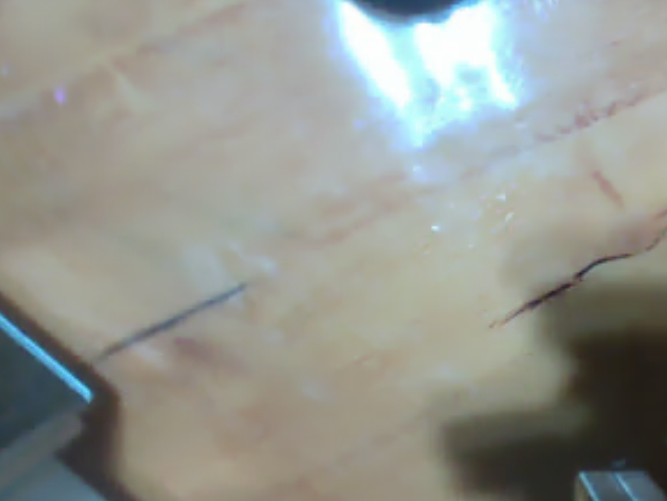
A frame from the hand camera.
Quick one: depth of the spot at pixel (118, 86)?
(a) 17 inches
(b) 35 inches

a

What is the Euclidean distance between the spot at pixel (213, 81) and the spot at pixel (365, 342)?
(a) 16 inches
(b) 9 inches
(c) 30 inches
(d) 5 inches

d

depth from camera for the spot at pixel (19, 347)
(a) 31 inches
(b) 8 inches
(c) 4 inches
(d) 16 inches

d

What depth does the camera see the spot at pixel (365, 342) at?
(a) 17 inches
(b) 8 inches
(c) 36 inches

a

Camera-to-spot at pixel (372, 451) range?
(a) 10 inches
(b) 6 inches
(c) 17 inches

c

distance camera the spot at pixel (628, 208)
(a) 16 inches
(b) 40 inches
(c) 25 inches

a

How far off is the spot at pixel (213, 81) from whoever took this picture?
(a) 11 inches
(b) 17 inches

b

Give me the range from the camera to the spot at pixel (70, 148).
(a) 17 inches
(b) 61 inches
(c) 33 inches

a

